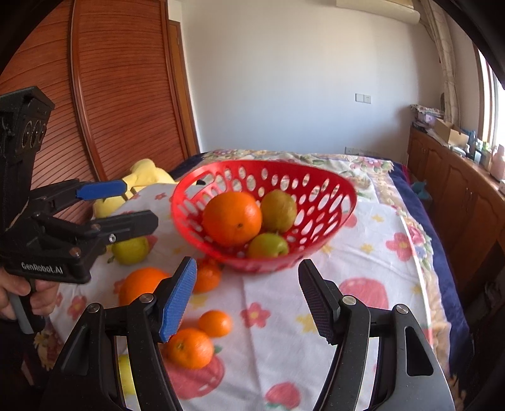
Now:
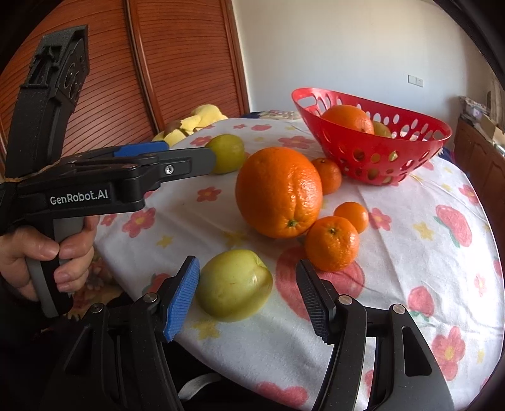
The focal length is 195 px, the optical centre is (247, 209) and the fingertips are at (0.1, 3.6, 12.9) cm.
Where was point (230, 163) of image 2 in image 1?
[131, 259]
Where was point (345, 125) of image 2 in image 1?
[218, 225]
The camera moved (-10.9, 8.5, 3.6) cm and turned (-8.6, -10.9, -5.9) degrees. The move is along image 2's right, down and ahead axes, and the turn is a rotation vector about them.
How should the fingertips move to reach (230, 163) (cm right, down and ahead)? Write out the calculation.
In image 1: (131, 259)
Lens distortion: too large to triangulate
Estimated depth ≈ 26.6 cm
Right of the camera = (x - centre x) × depth / focal length = (230 - 247) × 26.6 / 195 = -2.3 cm
Down from the camera = (y - centre y) × depth / focal length = (163 - 209) × 26.6 / 195 = -6.3 cm
From the fingertips = (right, down, depth) - fingertips = (-2.3, -6.3, 26.6) - (0.1, 3.6, 12.9) = (-2.4, -9.9, 13.7) cm
Between the fingers? no
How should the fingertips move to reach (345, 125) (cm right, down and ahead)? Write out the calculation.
In image 1: (218, 225)
Lens distortion: too large to triangulate
Estimated depth ≈ 20.7 cm
Right of the camera ≈ 12.4 cm
Down from the camera ≈ -10.7 cm
From the fingertips = (right, down, depth) - fingertips = (12.4, -10.7, 20.7) - (0.1, 3.6, 12.9) = (12.3, -14.3, 7.8) cm
Between the fingers? no
